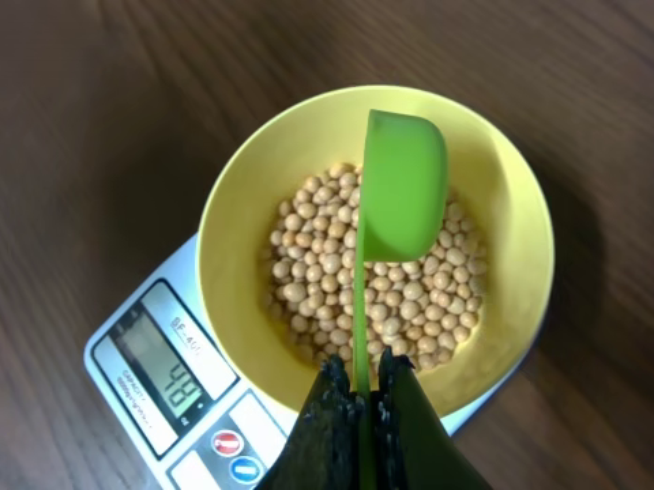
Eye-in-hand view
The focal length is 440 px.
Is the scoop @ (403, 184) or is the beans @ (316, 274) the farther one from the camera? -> The beans
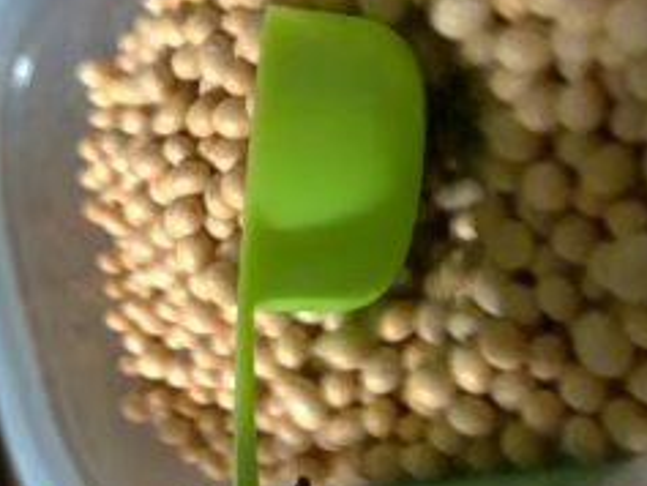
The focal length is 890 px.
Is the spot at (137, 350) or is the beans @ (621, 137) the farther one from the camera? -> The spot at (137, 350)
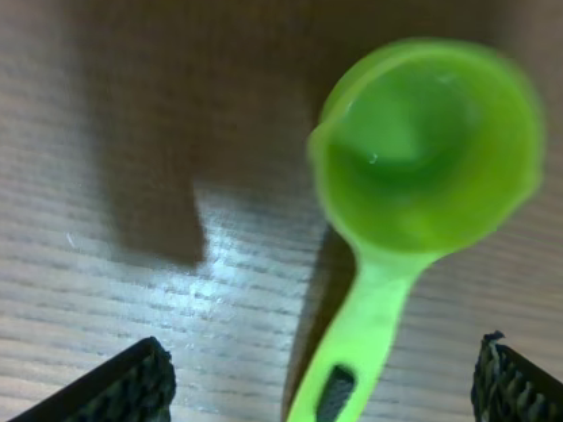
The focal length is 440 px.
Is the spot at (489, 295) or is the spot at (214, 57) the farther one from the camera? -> The spot at (489, 295)
